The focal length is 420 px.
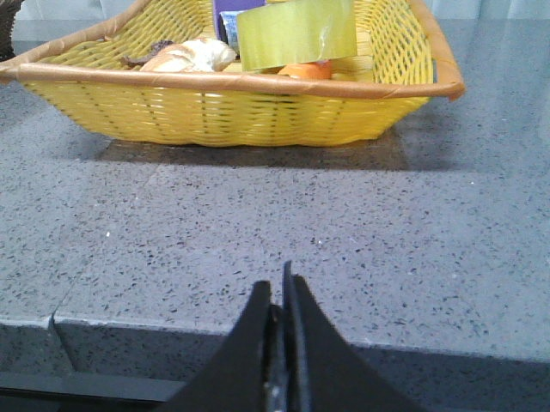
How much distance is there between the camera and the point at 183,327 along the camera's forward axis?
0.18 m

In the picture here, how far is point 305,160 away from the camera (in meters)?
0.30

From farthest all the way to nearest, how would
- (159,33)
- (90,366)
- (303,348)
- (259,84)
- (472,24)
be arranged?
(472,24), (159,33), (259,84), (90,366), (303,348)

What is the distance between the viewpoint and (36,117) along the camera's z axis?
377 millimetres

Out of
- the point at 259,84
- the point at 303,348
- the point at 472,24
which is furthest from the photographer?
the point at 472,24

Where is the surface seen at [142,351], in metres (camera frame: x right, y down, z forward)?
(-0.058, 0.069, 0.190)

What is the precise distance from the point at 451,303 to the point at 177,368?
12.7 cm

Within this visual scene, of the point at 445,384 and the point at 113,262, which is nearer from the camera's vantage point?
the point at 445,384

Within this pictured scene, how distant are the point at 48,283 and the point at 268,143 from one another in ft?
0.54

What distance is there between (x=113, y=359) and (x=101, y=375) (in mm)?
14

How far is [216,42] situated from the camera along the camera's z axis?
0.35 meters

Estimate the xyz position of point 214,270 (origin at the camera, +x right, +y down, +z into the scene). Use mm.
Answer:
(-29, 37, 210)

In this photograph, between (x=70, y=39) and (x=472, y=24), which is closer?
(x=70, y=39)

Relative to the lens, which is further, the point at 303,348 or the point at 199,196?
the point at 199,196

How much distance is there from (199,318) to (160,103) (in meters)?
0.14

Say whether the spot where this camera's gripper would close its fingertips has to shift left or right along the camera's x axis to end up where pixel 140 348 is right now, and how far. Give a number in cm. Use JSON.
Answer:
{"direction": "left", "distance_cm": 6.2}

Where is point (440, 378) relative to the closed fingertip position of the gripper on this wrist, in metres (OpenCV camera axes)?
(0.067, 0.044, 0.060)

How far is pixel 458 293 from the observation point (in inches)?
7.69

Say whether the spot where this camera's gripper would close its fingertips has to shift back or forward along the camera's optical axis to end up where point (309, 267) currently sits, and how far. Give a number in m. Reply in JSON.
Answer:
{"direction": "forward", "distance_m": 0.095}

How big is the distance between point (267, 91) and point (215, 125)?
50 mm

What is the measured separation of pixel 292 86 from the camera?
24.8cm

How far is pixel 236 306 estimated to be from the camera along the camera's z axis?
19.1 centimetres

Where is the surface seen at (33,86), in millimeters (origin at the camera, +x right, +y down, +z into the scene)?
(-152, -70, 273)

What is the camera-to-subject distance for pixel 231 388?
0.221ft

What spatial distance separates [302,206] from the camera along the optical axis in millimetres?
255

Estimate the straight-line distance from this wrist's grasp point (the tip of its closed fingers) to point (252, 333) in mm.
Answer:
33

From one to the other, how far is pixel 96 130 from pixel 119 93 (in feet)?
0.18
